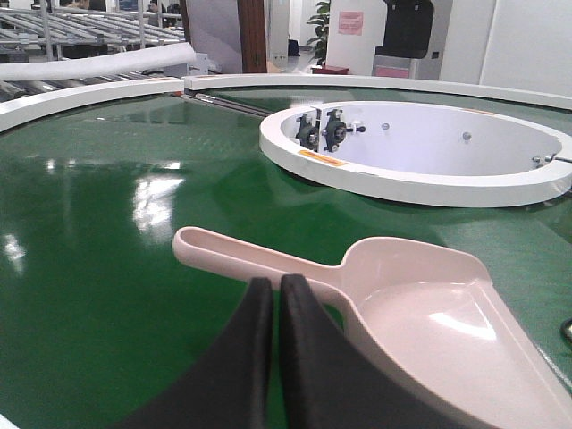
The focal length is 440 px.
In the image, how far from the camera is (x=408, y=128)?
3.726 ft

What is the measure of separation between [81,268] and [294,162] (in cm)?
36.0

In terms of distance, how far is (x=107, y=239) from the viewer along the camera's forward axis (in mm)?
491

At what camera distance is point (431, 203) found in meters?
0.60

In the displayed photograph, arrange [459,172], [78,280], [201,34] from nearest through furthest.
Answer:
1. [78,280]
2. [459,172]
3. [201,34]

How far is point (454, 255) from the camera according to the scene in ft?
1.39

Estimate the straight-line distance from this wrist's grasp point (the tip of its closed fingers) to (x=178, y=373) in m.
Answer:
0.23

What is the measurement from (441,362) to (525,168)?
0.73 metres

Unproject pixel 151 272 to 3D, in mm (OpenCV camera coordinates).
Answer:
(-120, 76, 433)

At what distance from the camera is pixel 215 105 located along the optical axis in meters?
1.21

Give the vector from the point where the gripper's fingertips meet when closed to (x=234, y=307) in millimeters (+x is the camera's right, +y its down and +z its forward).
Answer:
(-35, 70, 266)

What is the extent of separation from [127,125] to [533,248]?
2.591 ft

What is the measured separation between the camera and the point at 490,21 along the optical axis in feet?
10.97

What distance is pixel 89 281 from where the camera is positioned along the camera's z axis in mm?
415

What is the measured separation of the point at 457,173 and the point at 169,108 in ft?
2.44

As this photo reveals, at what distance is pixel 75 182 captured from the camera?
0.64 meters

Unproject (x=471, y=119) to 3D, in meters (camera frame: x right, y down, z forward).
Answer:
(0.476, -0.180, 1.070)

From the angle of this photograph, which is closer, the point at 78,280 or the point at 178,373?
the point at 178,373

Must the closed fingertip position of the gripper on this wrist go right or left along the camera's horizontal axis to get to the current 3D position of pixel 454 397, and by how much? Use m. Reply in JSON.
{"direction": "right", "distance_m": 0.123}

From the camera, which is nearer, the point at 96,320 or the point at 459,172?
the point at 96,320

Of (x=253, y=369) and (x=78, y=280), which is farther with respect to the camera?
(x=78, y=280)

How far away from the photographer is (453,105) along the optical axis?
1406mm

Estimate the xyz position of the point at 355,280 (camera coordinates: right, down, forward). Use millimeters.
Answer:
(67, 71, 366)

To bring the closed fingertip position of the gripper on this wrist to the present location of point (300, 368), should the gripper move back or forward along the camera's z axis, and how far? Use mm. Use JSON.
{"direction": "back", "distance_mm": 45}

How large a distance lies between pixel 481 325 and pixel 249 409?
373 millimetres

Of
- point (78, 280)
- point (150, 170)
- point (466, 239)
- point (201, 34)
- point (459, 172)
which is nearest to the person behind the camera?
point (78, 280)

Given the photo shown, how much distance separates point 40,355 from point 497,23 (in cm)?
377.7
